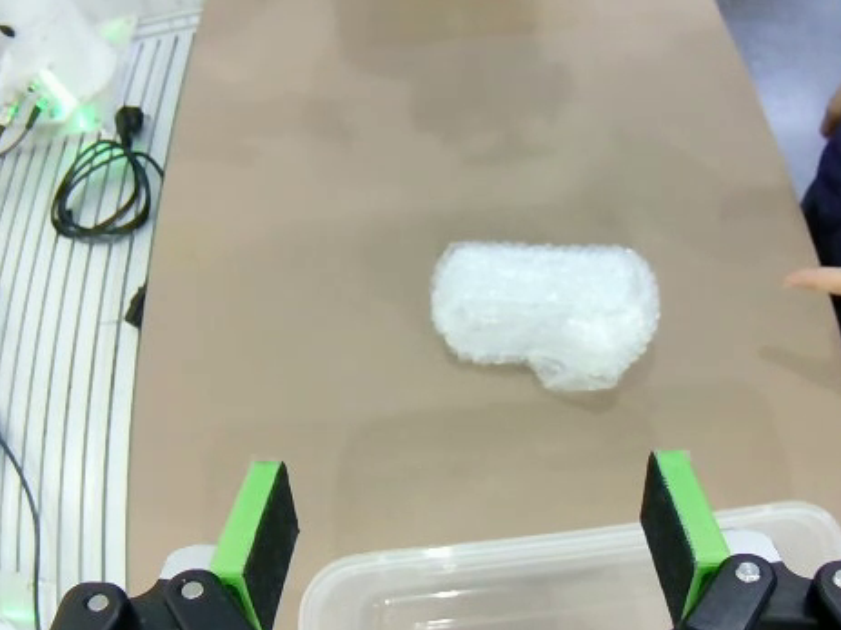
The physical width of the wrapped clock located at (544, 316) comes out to 0.100 m.
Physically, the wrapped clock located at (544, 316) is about 0.155 m in length.
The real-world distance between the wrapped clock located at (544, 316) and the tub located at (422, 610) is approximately 0.226 m.
